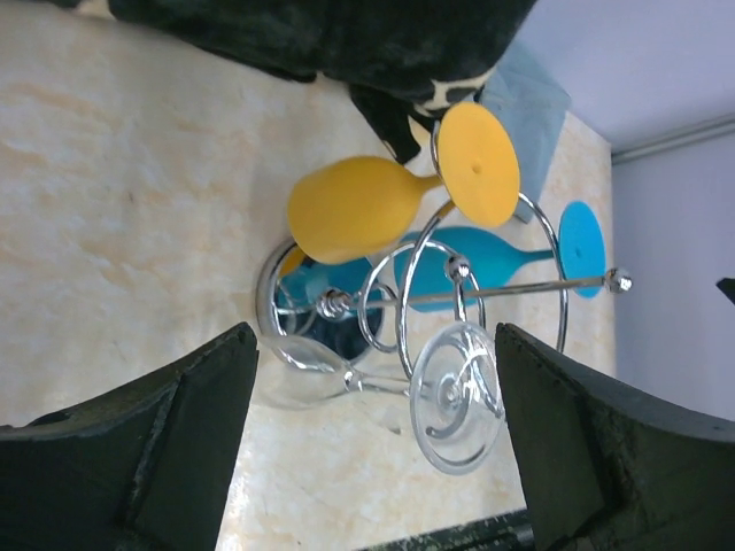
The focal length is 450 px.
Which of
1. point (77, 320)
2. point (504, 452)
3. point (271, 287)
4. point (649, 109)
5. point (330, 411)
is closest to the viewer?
point (77, 320)

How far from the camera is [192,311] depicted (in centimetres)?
38.8

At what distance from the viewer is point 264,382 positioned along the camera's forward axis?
424 mm

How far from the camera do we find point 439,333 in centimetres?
20.1

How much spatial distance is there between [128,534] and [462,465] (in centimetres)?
15.7

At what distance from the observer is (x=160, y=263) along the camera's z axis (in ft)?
1.23

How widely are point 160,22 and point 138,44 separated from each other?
53 millimetres

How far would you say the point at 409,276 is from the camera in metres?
0.25

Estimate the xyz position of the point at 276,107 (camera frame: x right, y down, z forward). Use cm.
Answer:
(-9.9, -17.3, 45.7)

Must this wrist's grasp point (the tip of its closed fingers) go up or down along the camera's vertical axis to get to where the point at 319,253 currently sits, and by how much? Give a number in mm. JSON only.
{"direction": "up", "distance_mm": 38}

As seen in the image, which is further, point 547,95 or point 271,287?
point 547,95

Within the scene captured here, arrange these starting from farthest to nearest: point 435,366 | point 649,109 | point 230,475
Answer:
1. point 649,109
2. point 435,366
3. point 230,475

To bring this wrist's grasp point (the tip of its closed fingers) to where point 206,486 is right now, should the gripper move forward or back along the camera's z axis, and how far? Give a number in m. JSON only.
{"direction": "back", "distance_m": 0.045}

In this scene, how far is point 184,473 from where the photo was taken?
0.307ft

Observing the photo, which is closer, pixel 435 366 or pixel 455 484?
pixel 435 366

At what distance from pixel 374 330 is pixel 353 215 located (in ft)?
0.66

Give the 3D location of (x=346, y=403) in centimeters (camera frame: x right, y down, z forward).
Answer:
(-2.9, 13.6, 47.9)

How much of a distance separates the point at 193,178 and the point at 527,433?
14.53 inches

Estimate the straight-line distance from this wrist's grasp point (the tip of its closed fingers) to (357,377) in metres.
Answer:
0.13

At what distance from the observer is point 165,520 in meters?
0.09

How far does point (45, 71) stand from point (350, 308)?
0.31 m

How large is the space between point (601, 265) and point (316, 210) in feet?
0.76

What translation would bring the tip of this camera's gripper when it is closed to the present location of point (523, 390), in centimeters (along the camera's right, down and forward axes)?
(3.9, 1.1, -3.0)

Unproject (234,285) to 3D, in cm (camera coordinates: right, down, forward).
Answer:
(-12.8, 0.8, 41.4)

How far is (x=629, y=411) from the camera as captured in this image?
0.248 ft

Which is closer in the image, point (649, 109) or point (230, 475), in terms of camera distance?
point (230, 475)

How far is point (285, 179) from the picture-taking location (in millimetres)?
457
